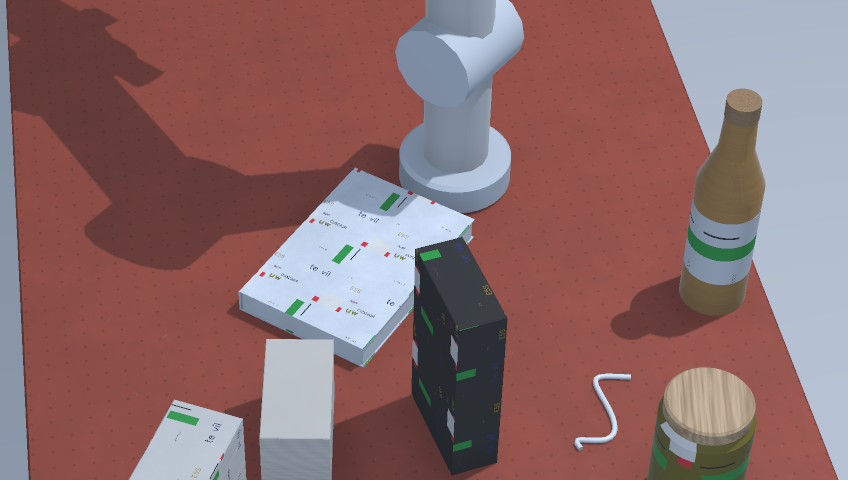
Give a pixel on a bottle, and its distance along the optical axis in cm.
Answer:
(725, 213), 181.8 cm

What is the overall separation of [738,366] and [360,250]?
1.164 feet

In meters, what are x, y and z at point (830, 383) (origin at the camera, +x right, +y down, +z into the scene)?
(0.537, 0.190, 2.795)

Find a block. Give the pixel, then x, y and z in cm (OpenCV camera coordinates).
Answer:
(297, 410), at (-10.3, 13.9, 172.2)

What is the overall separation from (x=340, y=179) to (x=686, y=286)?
35.2 cm

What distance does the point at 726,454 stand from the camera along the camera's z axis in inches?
65.40

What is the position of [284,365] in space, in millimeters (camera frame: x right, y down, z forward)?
(-116, 104, 1757)

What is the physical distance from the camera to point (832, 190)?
3060 mm

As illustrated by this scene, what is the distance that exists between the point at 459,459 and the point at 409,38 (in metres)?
0.38

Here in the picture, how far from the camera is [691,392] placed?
167.7cm

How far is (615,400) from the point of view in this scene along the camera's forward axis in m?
1.83

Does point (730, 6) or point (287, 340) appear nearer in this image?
point (287, 340)

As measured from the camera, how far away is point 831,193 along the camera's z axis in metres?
3.06

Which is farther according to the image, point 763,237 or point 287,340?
point 763,237

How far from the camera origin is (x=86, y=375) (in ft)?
6.04

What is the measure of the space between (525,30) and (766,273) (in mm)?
875

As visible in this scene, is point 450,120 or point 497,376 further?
point 450,120

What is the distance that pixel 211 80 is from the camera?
83.58 inches

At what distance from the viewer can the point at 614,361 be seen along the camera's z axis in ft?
6.12
